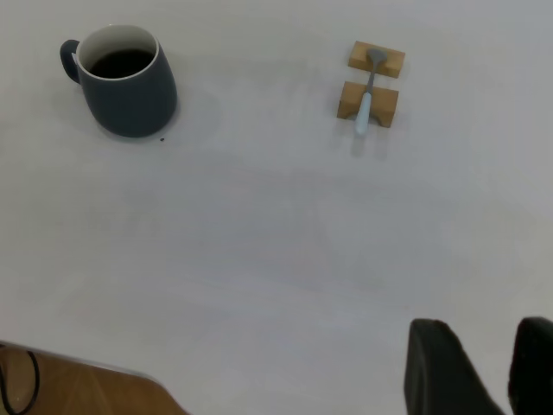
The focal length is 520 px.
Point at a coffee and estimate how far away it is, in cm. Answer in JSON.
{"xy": [119, 64], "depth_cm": 55.4}
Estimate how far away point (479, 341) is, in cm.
47.0
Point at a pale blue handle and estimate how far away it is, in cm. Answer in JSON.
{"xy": [361, 121], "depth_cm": 53.5}
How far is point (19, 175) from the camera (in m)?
0.533
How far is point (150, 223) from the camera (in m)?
0.514
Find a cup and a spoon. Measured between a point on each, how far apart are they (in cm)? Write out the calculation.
Cup: pixel (133, 104), depth: about 51.9 cm
Spoon: pixel (377, 55), depth: about 60.1 cm
Gap in the image plane: about 26.5 cm
Depth gap = 60.1 - 51.9 = 8.2 cm
Straight-line distance = sqrt(gap in the image plane^2 + depth gap^2) = sqrt(26.5^2 + 8.2^2) = 27.7 cm
